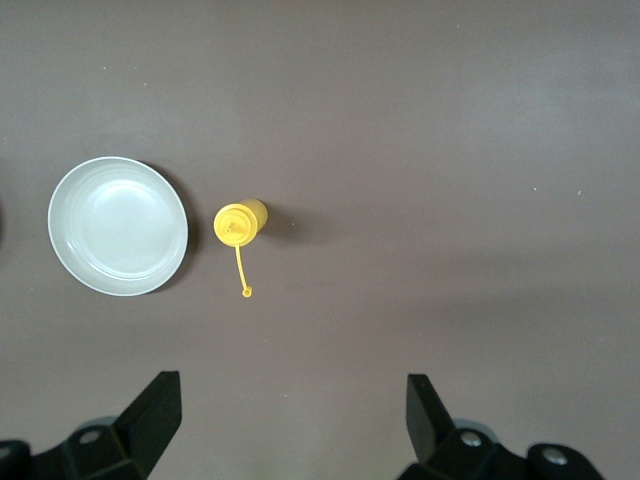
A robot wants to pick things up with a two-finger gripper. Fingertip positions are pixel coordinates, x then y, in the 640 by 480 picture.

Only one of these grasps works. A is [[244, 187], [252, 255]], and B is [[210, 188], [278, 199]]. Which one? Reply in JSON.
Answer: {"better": "A", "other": "slips"}

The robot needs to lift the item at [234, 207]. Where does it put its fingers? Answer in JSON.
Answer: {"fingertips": [[224, 196], [255, 247]]}

